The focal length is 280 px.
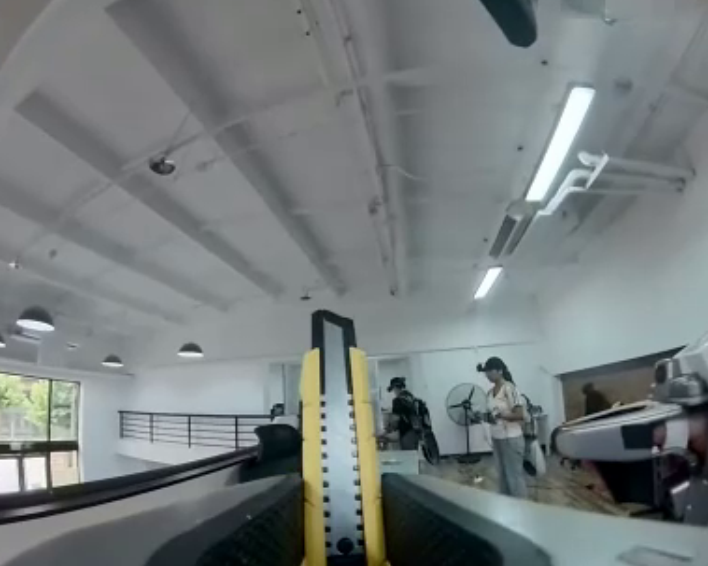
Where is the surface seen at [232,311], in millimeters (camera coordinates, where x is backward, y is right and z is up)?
(-6318, -2863, -594)

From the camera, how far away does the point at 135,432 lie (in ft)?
16.512

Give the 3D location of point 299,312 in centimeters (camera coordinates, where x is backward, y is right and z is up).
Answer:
(-618.8, -121.0, -64.7)

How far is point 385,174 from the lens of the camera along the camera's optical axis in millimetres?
2857

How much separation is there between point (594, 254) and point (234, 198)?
5.268 meters

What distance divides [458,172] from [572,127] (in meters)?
1.440

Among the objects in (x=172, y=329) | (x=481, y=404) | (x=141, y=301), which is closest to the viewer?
(x=481, y=404)

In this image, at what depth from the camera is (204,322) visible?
6272mm

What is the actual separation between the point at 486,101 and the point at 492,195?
1.328 meters

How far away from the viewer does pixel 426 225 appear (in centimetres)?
399.5

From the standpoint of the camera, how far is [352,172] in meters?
3.198

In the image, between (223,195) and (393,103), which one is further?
(223,195)

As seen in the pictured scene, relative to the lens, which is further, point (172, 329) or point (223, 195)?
point (172, 329)

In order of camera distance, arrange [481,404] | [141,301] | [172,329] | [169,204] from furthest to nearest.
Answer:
[172,329] → [141,301] → [481,404] → [169,204]

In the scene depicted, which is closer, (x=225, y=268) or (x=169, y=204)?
(x=169, y=204)

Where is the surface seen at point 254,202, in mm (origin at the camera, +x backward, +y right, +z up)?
(-3645, -1288, 1090)

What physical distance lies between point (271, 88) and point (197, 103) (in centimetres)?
62.9

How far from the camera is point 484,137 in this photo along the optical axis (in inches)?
101.01

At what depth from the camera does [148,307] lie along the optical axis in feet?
18.278

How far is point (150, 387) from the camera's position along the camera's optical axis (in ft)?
18.323

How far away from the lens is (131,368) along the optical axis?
577.9 centimetres

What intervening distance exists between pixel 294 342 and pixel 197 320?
2595 millimetres

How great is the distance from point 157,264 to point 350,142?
4.212 meters
